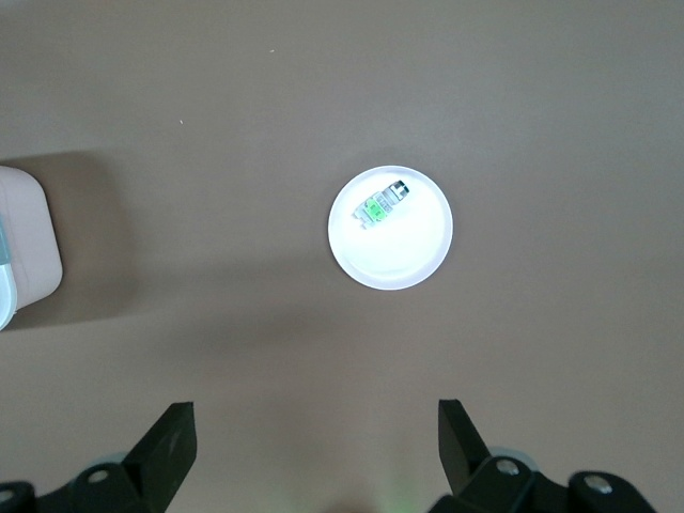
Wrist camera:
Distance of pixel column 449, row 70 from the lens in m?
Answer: Approx. 0.592 meters
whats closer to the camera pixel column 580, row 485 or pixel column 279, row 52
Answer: Pixel column 580, row 485
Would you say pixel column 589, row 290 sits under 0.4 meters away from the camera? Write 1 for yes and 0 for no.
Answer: 0
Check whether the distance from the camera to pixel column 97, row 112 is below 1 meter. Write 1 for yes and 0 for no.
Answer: 1
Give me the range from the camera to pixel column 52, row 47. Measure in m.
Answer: Approx. 0.585 meters
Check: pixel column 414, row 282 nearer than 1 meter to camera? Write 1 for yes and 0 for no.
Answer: 1
